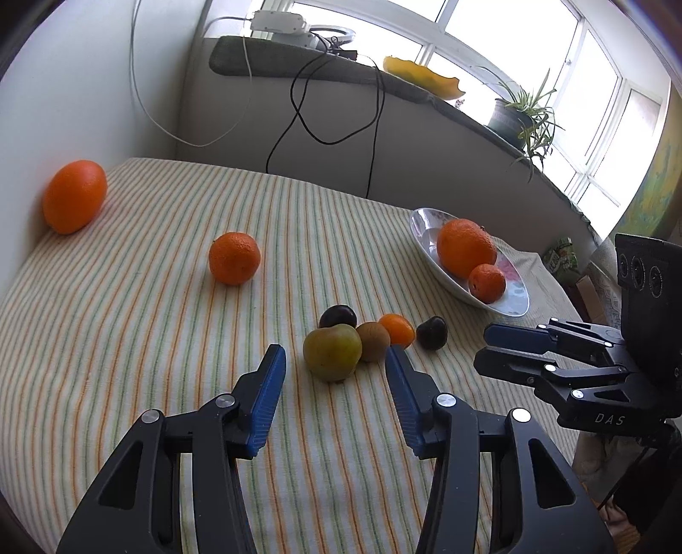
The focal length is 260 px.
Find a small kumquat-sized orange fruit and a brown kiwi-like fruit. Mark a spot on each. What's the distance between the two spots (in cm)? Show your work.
Small kumquat-sized orange fruit: pixel (397, 329), depth: about 17.5 cm
Brown kiwi-like fruit: pixel (373, 340), depth: about 15.9 cm
Offset across the image: about 1.9 cm
Depth offset = 17.5 - 15.9 = 1.6 cm
Distance = sqrt(offset across the image^2 + depth offset^2) = sqrt(1.9^2 + 1.6^2) = 2.5 cm
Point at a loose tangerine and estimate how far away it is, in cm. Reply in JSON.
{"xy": [234, 258], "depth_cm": 16.4}
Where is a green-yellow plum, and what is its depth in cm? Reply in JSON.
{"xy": [333, 352], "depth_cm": 13.7}
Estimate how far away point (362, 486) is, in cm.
10.7
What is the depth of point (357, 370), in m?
0.160
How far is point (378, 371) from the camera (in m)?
0.165
